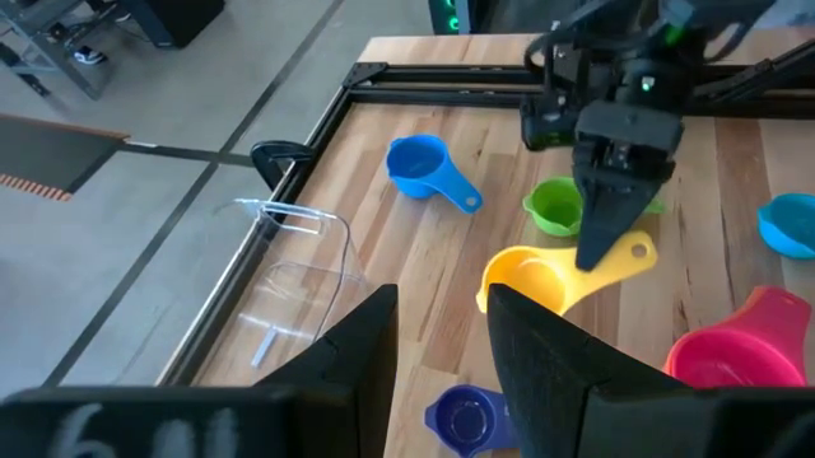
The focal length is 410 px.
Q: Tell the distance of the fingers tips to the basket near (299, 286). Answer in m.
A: That's about 0.404 meters.
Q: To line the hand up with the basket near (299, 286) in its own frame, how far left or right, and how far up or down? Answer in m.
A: To line the gripper up with the basket near (299, 286) in its own frame, it should move 0.141 meters to the left and 0.170 meters down.
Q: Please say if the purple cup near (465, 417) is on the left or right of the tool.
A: right
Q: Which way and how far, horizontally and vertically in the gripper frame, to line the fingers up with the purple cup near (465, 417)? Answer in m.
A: Move 0.037 meters to the right and 0.217 meters down.
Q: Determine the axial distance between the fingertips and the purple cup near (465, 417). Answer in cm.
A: I'd say 18.4 centimeters.
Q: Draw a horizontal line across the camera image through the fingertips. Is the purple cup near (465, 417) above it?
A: No.
